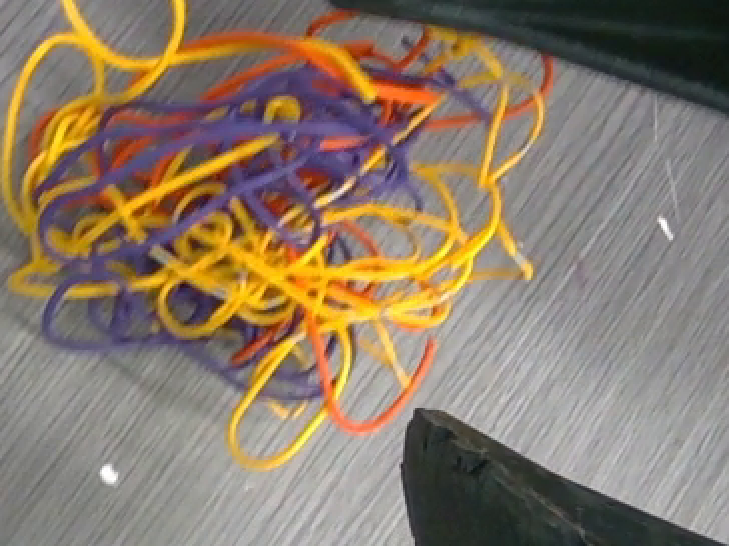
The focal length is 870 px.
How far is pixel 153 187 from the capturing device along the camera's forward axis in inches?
7.34

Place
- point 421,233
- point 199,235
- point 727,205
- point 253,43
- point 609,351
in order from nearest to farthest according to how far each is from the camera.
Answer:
point 199,235 → point 253,43 → point 421,233 → point 609,351 → point 727,205

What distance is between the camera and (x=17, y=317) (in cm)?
19.4

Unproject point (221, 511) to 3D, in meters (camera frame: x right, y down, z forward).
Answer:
(-0.037, 0.061, 0.218)

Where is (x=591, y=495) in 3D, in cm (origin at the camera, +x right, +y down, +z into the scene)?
(2.5, 2.5, 10.4)

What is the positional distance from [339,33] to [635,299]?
0.404 feet

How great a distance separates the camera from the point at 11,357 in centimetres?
19.3

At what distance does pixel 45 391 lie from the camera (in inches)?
7.76

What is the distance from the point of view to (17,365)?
0.636 feet

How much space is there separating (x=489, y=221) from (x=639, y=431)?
0.084m

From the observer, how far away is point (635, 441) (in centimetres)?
28.4

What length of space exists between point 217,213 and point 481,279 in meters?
0.099

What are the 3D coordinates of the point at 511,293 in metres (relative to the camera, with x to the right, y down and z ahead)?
(0.040, 0.006, 0.263)

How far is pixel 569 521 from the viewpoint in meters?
0.094

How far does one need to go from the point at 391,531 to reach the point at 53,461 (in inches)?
3.79

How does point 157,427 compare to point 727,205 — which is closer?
point 157,427

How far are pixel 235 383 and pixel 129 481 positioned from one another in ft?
0.120

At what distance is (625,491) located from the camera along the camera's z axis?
28.1cm

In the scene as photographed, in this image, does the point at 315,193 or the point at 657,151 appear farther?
the point at 657,151

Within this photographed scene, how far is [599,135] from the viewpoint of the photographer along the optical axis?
280 millimetres

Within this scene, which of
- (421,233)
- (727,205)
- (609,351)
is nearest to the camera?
(421,233)

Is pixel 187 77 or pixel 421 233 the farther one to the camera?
pixel 421 233

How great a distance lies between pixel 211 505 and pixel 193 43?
0.116 meters
